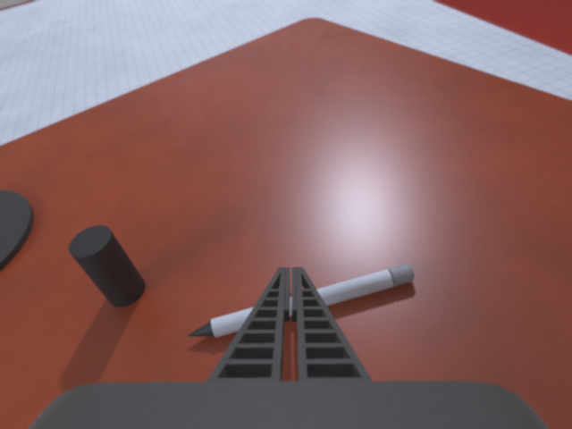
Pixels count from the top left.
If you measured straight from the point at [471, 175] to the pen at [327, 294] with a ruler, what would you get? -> 10.5 cm
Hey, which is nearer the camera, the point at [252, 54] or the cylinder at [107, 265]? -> The cylinder at [107, 265]
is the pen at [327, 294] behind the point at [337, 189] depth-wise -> No
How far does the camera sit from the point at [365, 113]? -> 27.2 cm
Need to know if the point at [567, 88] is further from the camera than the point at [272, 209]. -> Yes
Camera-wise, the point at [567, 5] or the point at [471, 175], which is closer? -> The point at [471, 175]
